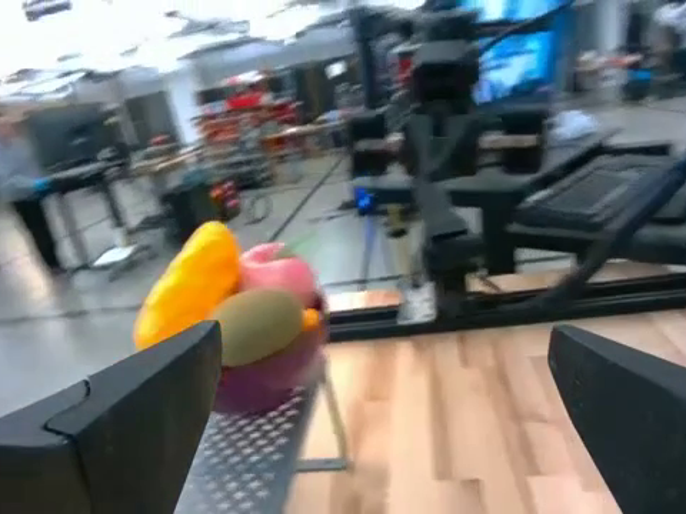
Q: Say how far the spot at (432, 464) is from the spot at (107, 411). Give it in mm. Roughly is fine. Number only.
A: 460
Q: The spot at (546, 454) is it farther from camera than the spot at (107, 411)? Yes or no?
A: yes
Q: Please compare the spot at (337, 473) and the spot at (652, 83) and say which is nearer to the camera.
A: spot at (337, 473)
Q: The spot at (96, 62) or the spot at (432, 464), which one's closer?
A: spot at (432, 464)
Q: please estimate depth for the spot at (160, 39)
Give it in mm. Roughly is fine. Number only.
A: 4798
